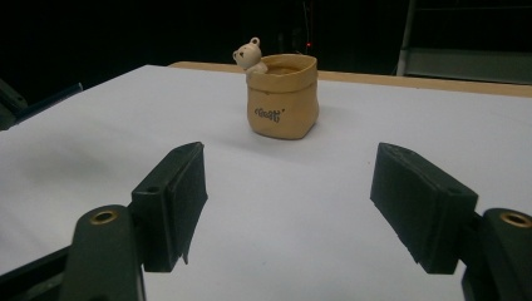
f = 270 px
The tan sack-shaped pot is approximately 7.2 cm in width.
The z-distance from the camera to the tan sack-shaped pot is 28.4 cm.
